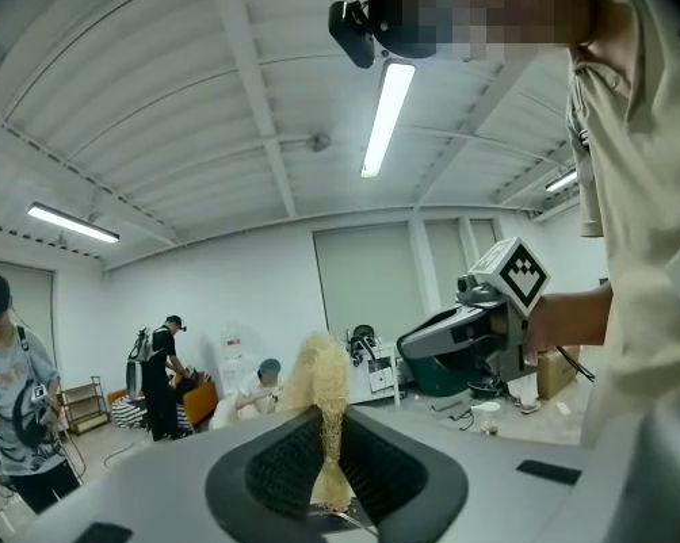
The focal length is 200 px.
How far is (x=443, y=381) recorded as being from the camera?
2164 mm

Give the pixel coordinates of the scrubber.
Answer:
(324, 397)

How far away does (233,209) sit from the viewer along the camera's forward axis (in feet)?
9.414

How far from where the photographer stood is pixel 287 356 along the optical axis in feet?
8.790

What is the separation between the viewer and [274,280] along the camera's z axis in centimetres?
288.3

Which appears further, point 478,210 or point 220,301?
point 478,210

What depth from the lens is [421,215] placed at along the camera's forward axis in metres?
3.218

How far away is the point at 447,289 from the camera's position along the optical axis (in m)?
3.070

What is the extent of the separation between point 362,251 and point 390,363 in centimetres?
169.2

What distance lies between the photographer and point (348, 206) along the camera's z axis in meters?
2.985

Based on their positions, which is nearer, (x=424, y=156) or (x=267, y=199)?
(x=424, y=156)

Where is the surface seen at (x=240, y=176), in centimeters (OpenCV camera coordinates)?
(-120.5, -121.4, 232.5)

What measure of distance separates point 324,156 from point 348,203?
2.864 ft

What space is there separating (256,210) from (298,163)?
3.525ft

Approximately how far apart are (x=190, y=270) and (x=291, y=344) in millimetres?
2031

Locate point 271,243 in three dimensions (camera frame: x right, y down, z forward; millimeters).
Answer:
(-1016, -444, 2988)

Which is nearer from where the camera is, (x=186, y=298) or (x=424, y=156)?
(x=424, y=156)

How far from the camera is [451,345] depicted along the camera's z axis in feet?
0.658
